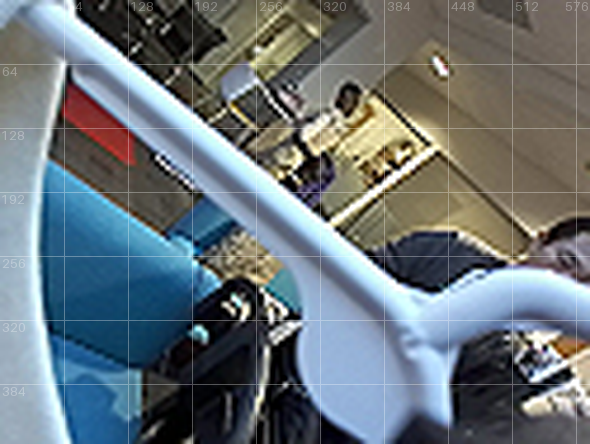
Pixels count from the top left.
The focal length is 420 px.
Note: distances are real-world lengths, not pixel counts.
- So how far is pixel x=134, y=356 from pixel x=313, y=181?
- It's about 2.336 m.
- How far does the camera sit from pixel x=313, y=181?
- Depth: 3.238 m.
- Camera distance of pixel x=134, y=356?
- Close to 1.065 m.
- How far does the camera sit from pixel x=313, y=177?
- Pixel x=313, y=177 sits about 3.234 m away.
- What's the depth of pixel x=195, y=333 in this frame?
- 1.115 m from the camera.
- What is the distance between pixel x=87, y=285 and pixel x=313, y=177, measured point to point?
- 2.435 m or so.
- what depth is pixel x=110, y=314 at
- About 0.983 m.
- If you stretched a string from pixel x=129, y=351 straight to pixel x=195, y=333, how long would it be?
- My estimate is 0.172 m.
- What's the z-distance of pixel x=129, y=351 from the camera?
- The camera is 1.054 m from pixel x=129, y=351.
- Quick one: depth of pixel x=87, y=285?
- About 0.926 m.
